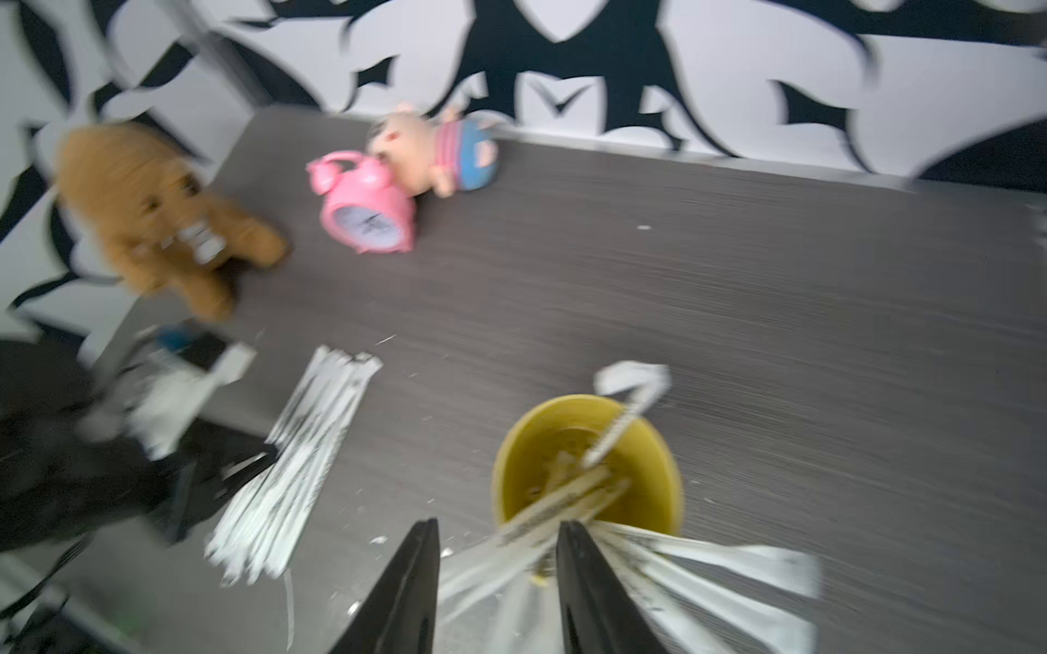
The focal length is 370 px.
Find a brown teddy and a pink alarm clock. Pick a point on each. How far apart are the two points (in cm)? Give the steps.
Brown teddy: pixel (169, 230), depth: about 41.0 cm
Pink alarm clock: pixel (368, 212), depth: about 44.5 cm
Offset across the image: about 21.2 cm
Depth offset = 44.5 - 41.0 = 3.5 cm
Total distance = sqrt(offset across the image^2 + depth offset^2) = sqrt(21.2^2 + 3.5^2) = 21.5 cm
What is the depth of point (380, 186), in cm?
41.9
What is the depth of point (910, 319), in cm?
38.1
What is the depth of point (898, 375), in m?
0.36
